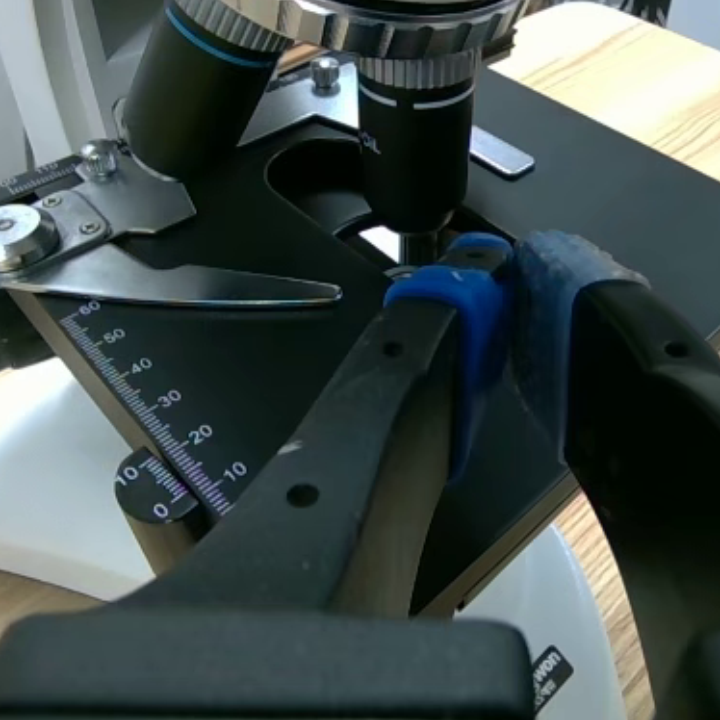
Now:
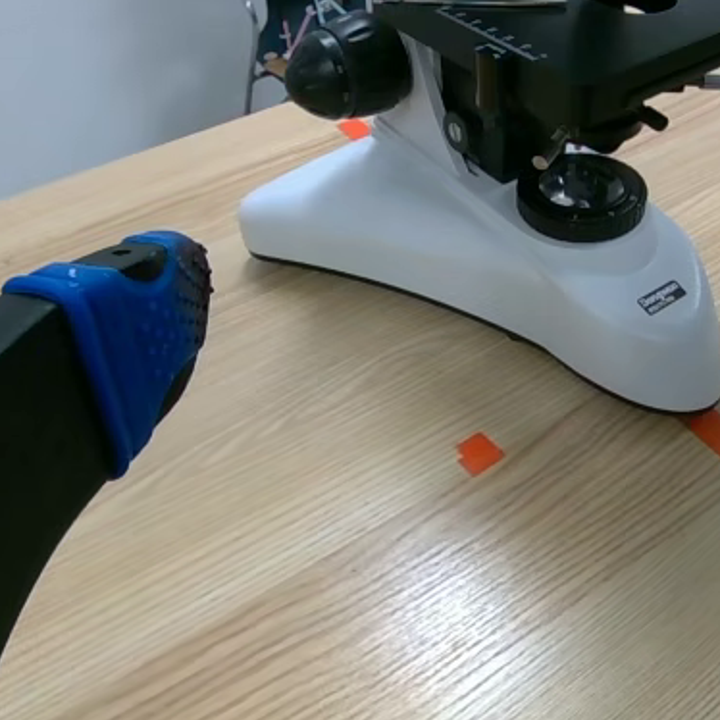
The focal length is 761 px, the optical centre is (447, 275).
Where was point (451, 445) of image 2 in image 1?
out of view
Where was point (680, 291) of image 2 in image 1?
[564, 668]
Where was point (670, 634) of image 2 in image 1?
out of view
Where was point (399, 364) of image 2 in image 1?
out of view
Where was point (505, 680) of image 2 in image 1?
out of view
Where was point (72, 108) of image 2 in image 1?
out of view
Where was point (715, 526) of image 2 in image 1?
out of view
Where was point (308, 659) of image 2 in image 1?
out of view
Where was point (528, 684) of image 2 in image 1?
out of view
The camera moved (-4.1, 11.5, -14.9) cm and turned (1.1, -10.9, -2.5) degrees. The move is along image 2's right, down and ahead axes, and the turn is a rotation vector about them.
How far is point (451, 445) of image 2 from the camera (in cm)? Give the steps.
Same point in image 1: out of view, so can't triangulate
Depth ≈ 36.8 cm
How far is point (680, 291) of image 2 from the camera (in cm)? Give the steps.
Same point in image 1: (564, 668)
Lens distortion: small
With the camera's turn undone = (564, 668) rotated by (-1.1, 10.9, 2.5) degrees = (702, 714)
Parallax in y = 714 - 291 = 423 px
Pixels from centre = 714 - 275 = 439 px
Depth = (focal length · move down - pixels from centre · move ahead) / parallax = (761 · 11.5 - 439 · (-14.9)) / 423 = (8751.5 - (-6541.1)) / 423 = 15292.6 / 423 = 36.2 cm
